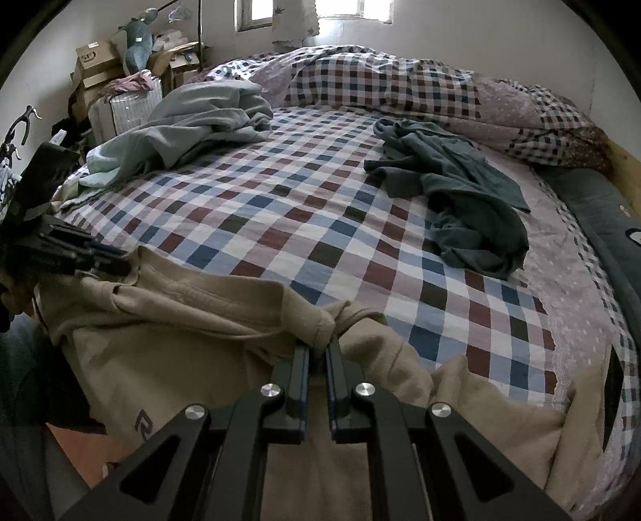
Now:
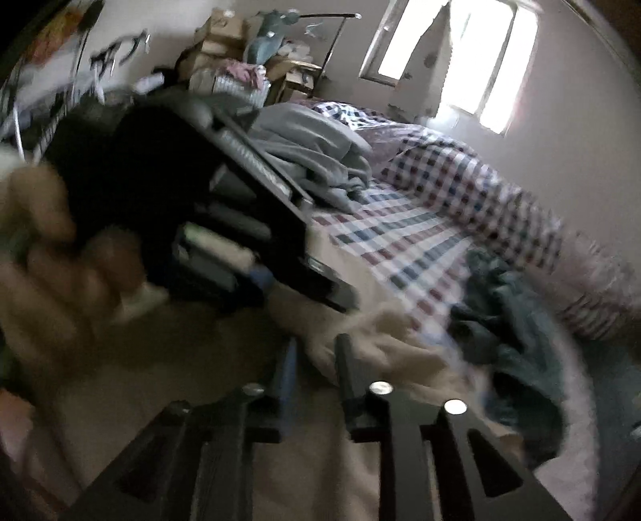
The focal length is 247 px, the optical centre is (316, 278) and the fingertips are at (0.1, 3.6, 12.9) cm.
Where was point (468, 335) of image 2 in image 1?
[385, 177]
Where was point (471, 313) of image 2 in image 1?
[384, 161]
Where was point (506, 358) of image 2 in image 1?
[427, 180]
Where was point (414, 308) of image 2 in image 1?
[330, 176]
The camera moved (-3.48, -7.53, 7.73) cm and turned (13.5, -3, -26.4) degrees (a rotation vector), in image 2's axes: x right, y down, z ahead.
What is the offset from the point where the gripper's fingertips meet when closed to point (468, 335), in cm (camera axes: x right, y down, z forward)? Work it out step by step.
In image 1: (385, 177)
Lens distortion: too large to triangulate
Estimated depth ≈ 25.5 cm
Right of the camera ≈ 18.6 cm
Down from the camera ≈ 7.0 cm
Offset = (right, down, depth) - fingertips = (18.6, 7.0, 25.5) - (0.1, 3.6, 12.9) = (18.5, 3.4, 12.6) cm
Is that point where the fingertips would close? no
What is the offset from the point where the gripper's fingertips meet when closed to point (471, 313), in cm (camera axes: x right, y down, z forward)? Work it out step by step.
In image 1: (384, 161)
Lens distortion: too large to triangulate
Estimated depth ≈ 27.3 cm
Right of the camera ≈ 20.2 cm
Down from the camera ≈ 4.6 cm
Offset = (right, down, depth) - fingertips = (20.2, 4.6, 27.3) - (0.1, 3.6, 12.9) = (20.1, 1.0, 14.4) cm
Is that point where the fingertips would close? no
